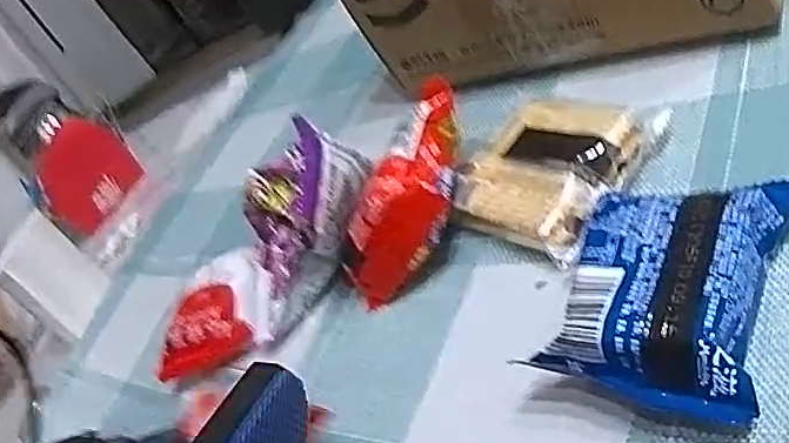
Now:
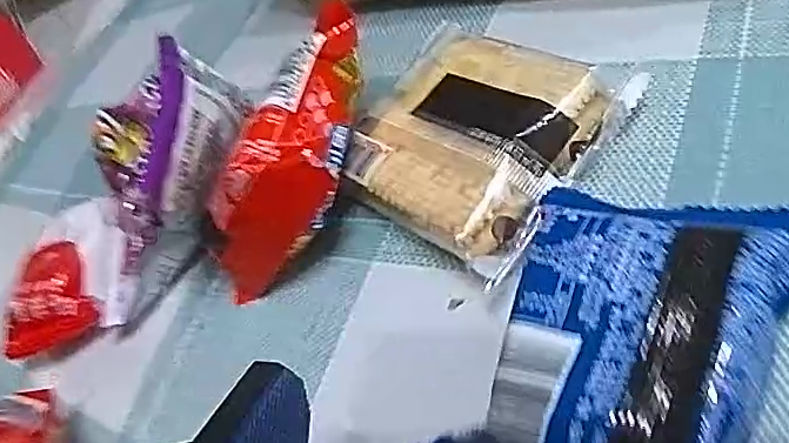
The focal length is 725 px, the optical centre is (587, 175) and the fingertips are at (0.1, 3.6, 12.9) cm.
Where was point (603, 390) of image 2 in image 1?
[639, 297]
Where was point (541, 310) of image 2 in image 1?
[597, 257]
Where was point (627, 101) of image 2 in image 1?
[656, 130]
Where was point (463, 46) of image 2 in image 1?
[536, 106]
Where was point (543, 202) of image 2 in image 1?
[599, 200]
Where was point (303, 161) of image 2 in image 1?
[423, 190]
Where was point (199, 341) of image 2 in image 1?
[338, 343]
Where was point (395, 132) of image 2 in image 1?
[489, 170]
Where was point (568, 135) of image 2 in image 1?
[615, 158]
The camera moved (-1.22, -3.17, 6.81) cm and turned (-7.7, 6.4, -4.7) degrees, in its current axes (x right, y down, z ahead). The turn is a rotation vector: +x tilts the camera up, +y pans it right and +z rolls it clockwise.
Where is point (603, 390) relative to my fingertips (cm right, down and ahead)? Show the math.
Same point in image 1: (639, 297)
Lens distortion: small
Without the rotation = (639, 297) rotated by (7.7, -6.4, 4.7) degrees = (552, 199)
Disparity in y = 199 − 390 = -191 px
Pixels from centre = 199 − 175 = 24 px
Depth = (focal length × move down − pixels from centre × move ahead) ÷ disparity = (725 × (-3.17) − 24 × 6.81) ÷ (-191) = (-2298.25 − 163.44) ÷ (-191) = -2461.69 ÷ (-191) = 12.9 cm
Right of the camera = (x − centre x) × depth ÷ focal length = (603 − 587) × 12.9 ÷ 725 = 0.3 cm
Down from the camera = (y − centre y) × depth ÷ focal length = (390 − 175) × 12.9 ÷ 725 = 3.8 cm
From the fingertips = (right, down, depth) − fingertips = (0.3, 3.8, 12.9) − (0.1, 3.6, 12.9) = (0.2, 0.2, 0.0) cm
Between the fingers? yes
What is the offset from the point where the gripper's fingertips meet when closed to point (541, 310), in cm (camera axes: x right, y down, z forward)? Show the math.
Same point in image 1: (597, 257)
Lens distortion: small
Without the rotation = (597, 257) rotated by (7.7, -6.4, 4.7) degrees = (513, 157)
Disparity in y = 157 − 310 = -153 px
Pixels from centre = 157 − 175 = -18 px
Depth = (focal length × move down − pixels from centre × move ahead) ÷ disparity = (725 × (-3.17) − (-18) × 6.81) ÷ (-153) = (-2298.25 − (-122.58)) ÷ (-153) = -2175.67 ÷ (-153) = 14.2 cm
Right of the camera = (x − centre x) × depth ÷ focal length = (541 − 587) × 14.2 ÷ 725 = -0.9 cm
Down from the camera = (y − centre y) × depth ÷ focal length = (310 − 175) × 14.2 ÷ 725 = 2.6 cm
From the fingertips = (right, down, depth) − fingertips = (-0.9, 2.6, 14.2) − (0.1, 3.6, 12.9) = (-1.0, -1.0, 1.3) cm
Between the fingers? maybe
